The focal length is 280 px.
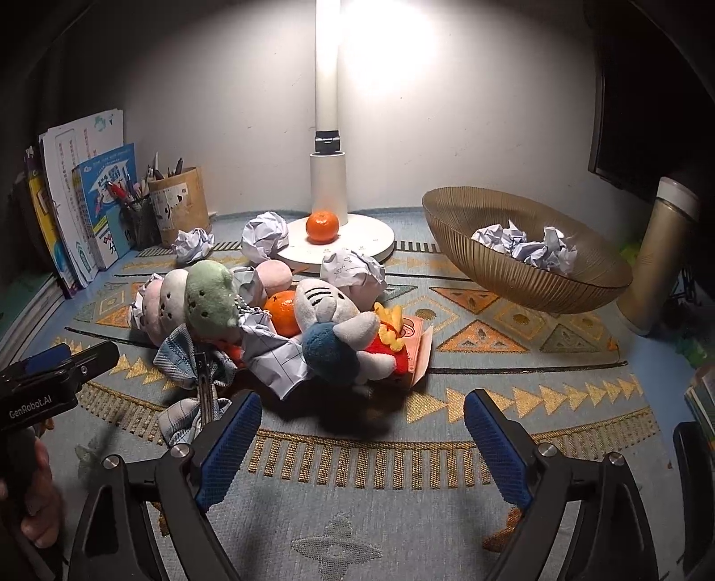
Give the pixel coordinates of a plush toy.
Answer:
[330,321]

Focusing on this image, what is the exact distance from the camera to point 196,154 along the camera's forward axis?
1.163 feet

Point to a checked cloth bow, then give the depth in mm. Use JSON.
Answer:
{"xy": [191, 357], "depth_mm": 152}

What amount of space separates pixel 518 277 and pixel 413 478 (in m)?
0.16

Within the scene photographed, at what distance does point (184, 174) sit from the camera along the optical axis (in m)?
0.31

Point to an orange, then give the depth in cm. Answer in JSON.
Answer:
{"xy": [281, 313], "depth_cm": 20.1}

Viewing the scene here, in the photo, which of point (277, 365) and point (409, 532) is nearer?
point (409, 532)

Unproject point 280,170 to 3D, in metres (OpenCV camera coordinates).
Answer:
(-0.127, -0.233, 0.380)

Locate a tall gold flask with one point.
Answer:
(662, 255)

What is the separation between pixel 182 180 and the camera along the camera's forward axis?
315mm

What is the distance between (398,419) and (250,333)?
10.5 cm

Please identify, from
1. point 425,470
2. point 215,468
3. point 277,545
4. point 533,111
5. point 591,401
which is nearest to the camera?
point 215,468

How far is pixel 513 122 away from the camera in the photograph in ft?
0.96

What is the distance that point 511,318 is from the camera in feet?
0.79

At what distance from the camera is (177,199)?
0.33 m

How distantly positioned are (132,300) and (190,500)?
0.34 meters

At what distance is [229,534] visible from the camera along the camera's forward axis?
0.10m

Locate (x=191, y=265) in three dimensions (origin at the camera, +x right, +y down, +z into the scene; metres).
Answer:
(-0.233, -0.071, 0.322)

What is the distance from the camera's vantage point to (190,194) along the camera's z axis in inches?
13.32

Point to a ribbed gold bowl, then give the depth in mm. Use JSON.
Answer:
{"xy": [513, 277], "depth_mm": 194}

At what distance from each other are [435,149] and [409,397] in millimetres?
353
